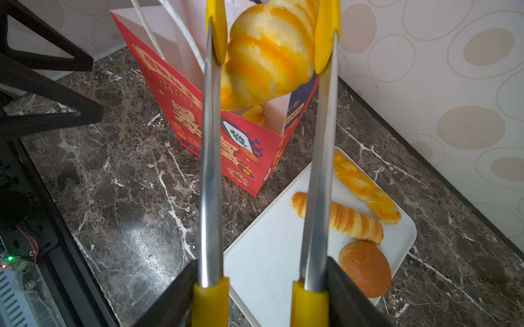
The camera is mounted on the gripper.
Would a rule saying the gripper must be to the right of the round brown bun, in the camera's view, be satisfied?
=> No.
Is the round brown bun neither left of the centre nor in the exact middle of the photo?
=> Yes.
